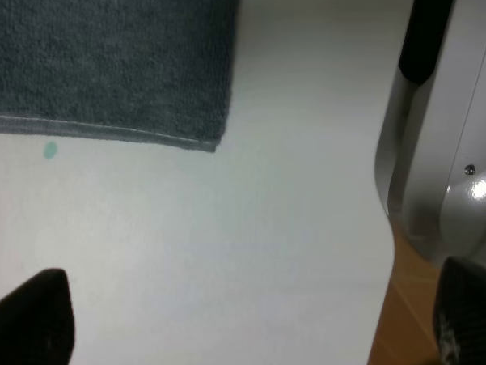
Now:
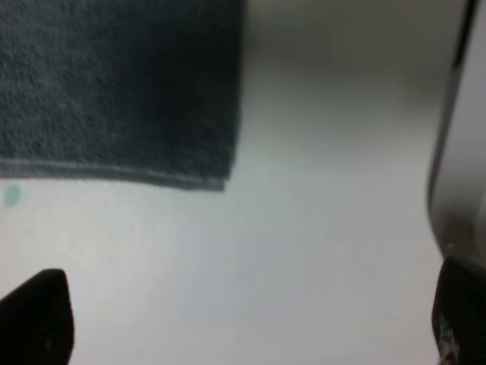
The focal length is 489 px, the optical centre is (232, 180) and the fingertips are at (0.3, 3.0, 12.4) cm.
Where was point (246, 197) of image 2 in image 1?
[235, 159]
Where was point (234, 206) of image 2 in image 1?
[225, 166]
